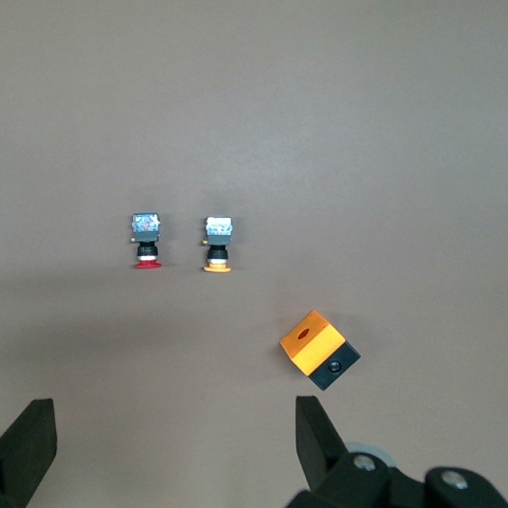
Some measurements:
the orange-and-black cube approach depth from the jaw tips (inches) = 14.5
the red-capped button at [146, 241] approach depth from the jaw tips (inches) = 16.2
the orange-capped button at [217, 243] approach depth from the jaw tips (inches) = 16.3
